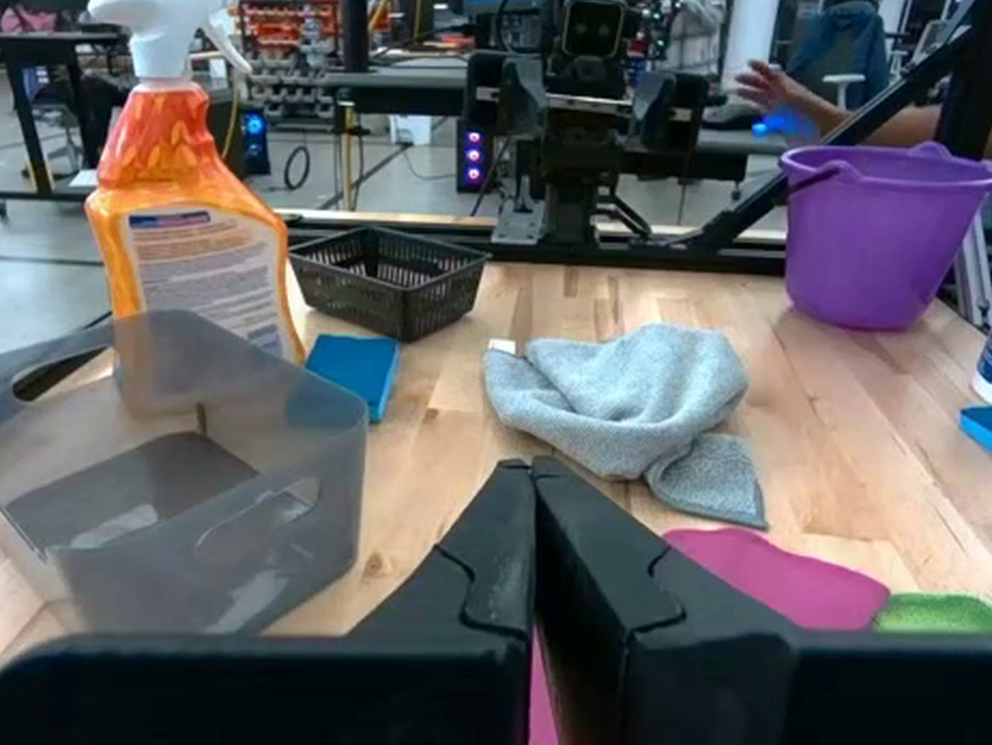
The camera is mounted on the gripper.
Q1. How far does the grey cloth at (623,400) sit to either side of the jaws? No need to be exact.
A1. Right: 83 millimeters

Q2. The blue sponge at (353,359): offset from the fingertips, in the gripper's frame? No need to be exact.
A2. Left: 95 millimeters, down: 117 millimeters, forward: 391 millimeters

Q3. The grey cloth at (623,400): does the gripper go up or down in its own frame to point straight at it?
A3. Down

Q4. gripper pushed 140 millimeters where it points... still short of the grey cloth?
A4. Yes

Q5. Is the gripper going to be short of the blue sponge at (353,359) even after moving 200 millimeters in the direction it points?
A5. Yes

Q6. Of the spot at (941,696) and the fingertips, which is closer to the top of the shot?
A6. The fingertips

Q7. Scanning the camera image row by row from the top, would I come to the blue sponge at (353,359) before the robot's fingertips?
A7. Yes

